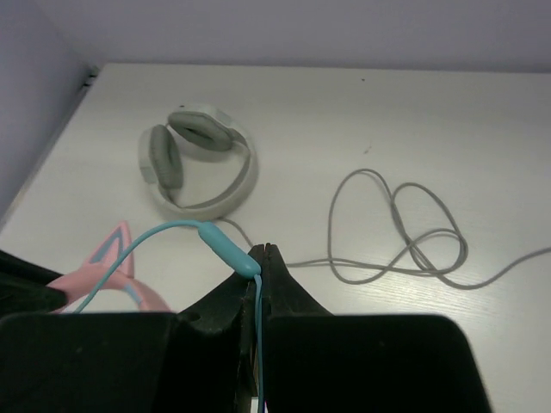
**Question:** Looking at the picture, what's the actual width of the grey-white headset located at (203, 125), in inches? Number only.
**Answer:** 7.2

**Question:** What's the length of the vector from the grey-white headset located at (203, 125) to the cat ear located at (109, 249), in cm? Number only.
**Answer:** 32.7

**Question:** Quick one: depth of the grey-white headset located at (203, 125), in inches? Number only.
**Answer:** 21.5

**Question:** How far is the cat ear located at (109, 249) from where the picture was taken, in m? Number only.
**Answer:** 0.264

